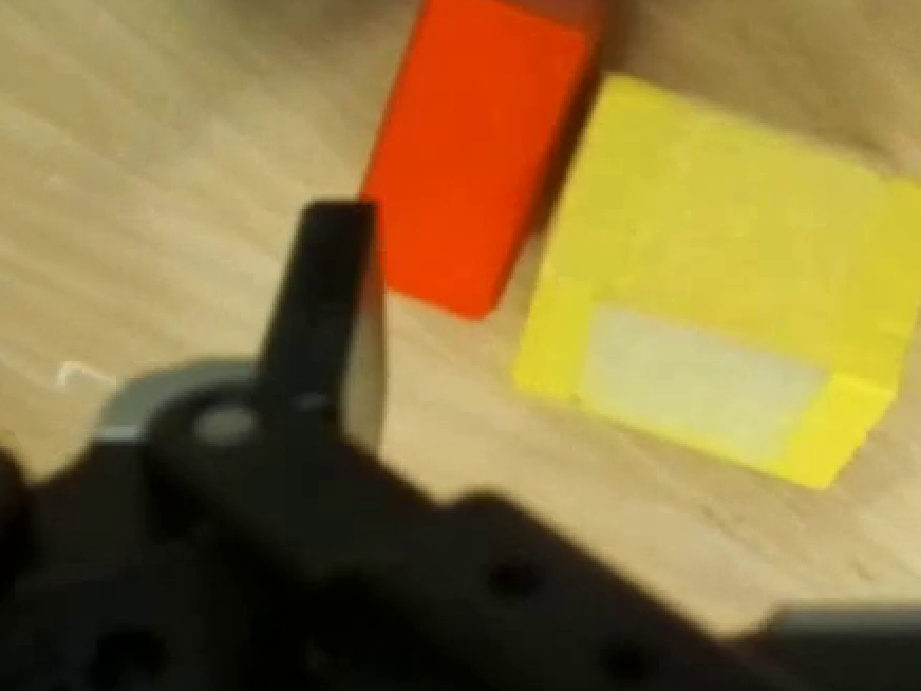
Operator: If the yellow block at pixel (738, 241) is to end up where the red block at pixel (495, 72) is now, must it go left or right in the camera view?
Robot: left
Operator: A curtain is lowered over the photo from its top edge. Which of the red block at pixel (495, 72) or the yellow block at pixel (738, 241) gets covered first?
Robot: the red block
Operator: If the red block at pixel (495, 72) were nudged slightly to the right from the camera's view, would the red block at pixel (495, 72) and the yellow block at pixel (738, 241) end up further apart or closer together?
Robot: closer together
